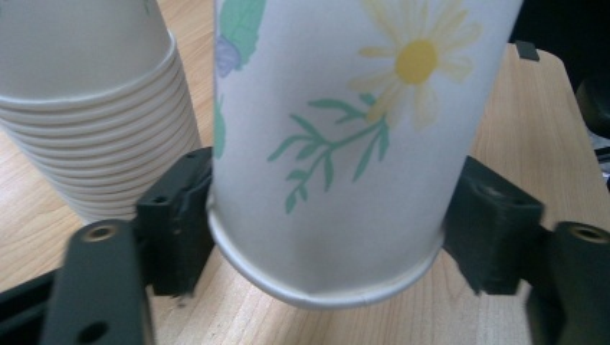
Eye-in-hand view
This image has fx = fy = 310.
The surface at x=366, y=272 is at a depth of 0.074 m.
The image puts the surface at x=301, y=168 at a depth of 0.061 m.
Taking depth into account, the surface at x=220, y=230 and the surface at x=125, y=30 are 0.076 m apart.
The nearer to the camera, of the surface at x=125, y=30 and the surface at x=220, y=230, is the surface at x=220, y=230.
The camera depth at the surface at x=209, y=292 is 0.159 m.
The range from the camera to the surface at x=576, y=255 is 0.062 m.
